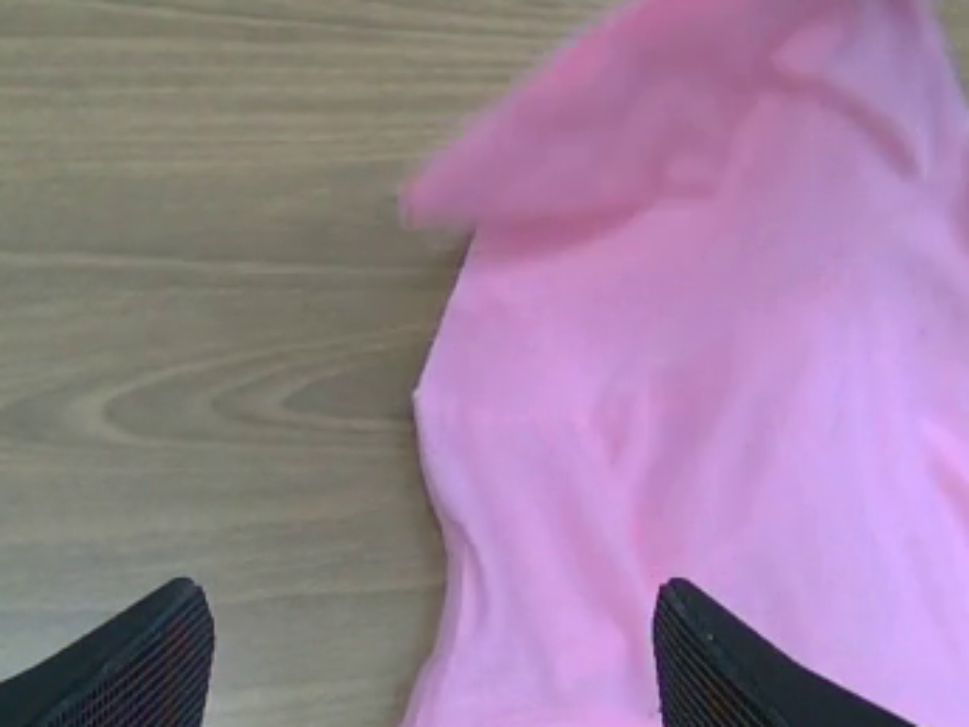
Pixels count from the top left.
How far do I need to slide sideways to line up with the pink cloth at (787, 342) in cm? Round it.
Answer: 12 cm to the right, roughly.
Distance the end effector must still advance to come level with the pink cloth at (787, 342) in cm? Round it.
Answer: About 21 cm, forward only.
